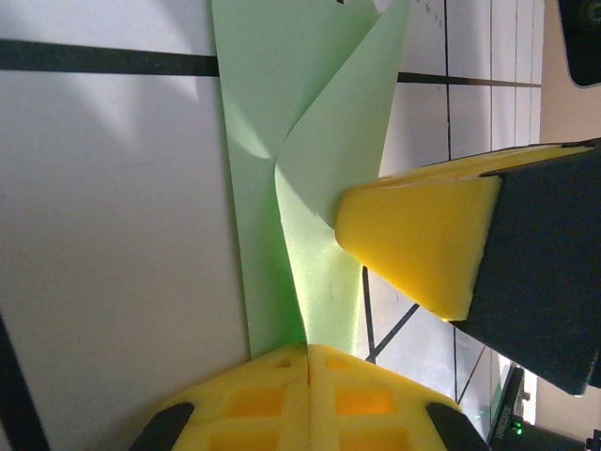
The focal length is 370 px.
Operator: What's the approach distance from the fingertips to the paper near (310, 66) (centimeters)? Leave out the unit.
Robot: 4.0
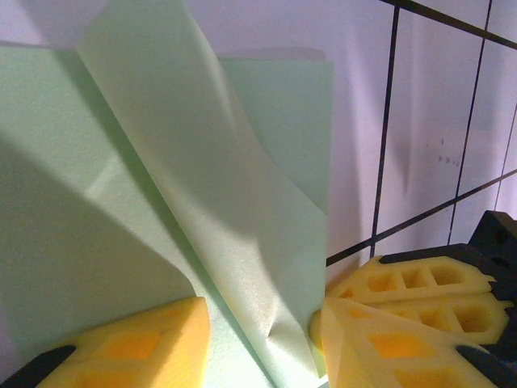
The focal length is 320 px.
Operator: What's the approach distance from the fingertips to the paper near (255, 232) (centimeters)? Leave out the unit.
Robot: 1.4
